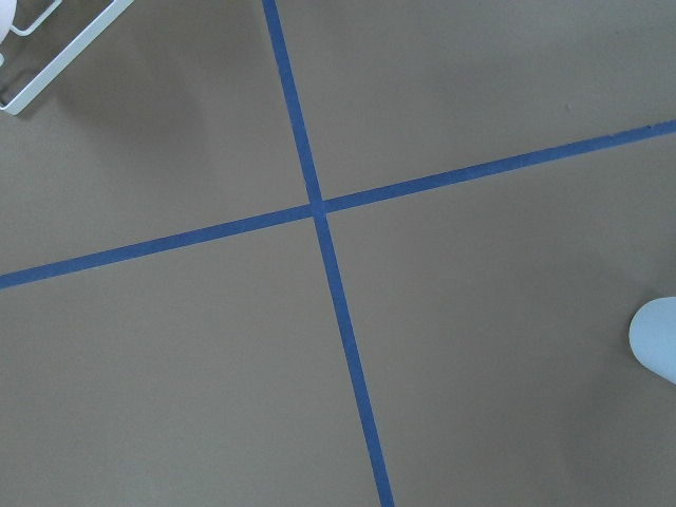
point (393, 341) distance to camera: 14.7in
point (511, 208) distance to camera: 14.8in
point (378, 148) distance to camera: 14.7in
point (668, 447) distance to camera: 14.9in
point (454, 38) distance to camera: 14.8in
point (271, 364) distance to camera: 14.5in
